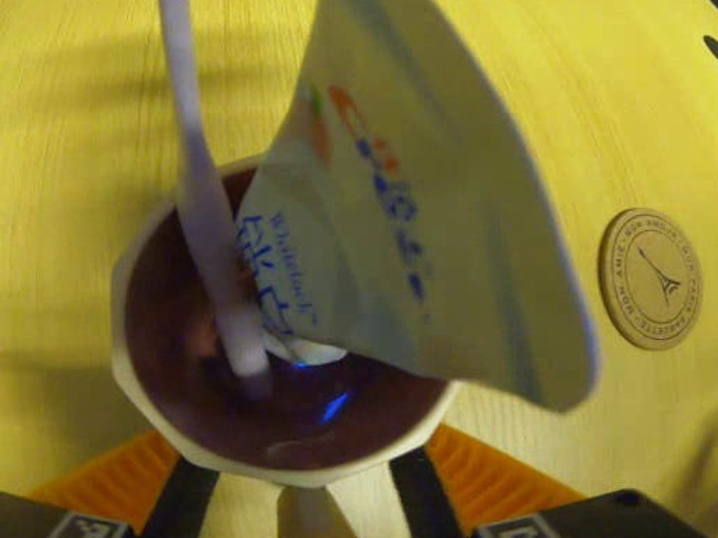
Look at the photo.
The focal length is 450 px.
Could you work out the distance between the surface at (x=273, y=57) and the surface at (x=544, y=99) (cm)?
17.8 cm or so.
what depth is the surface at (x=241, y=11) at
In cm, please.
23.5 cm, roughly.
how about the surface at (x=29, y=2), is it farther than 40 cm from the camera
no
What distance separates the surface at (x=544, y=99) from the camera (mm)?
259 mm from the camera.
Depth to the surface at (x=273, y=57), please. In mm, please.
Somewhere near 233 mm.
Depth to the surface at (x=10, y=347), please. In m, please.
It's roughly 0.178 m from the lens.
